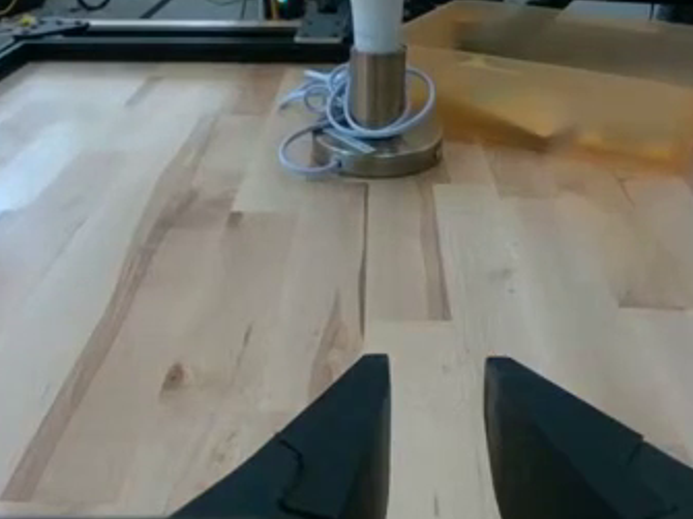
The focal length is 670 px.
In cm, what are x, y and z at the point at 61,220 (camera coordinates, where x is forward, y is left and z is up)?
(44.7, 18.7, 2.6)

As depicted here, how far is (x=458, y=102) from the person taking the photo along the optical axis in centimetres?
53.5

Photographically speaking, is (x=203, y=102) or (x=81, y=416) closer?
(x=81, y=416)

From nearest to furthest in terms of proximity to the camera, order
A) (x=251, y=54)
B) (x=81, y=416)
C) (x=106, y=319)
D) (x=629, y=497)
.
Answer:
1. (x=629, y=497)
2. (x=81, y=416)
3. (x=106, y=319)
4. (x=251, y=54)

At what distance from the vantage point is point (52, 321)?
358 millimetres

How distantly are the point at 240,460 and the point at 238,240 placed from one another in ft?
0.545

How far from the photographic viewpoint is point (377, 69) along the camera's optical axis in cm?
47.9

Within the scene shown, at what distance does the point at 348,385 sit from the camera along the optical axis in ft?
0.306

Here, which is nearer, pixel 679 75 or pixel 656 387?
pixel 656 387

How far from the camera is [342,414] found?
0.271 feet

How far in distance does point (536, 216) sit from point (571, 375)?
149 millimetres

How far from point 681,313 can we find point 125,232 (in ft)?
1.095

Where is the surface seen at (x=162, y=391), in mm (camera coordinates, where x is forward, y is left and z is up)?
(314, 85, -62)

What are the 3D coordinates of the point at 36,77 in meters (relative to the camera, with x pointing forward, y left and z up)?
(0.657, 0.298, 0.175)

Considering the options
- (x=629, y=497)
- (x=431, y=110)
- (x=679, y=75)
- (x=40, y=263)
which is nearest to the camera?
(x=629, y=497)

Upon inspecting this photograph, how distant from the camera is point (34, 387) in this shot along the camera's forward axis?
317 mm

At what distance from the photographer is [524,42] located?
64.0 cm

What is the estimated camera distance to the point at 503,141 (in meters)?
0.535

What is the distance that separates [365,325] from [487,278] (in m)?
0.082

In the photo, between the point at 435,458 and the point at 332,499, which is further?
the point at 435,458

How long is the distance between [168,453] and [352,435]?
0.751 ft

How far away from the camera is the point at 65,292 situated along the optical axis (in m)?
0.379

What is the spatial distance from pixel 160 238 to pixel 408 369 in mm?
190
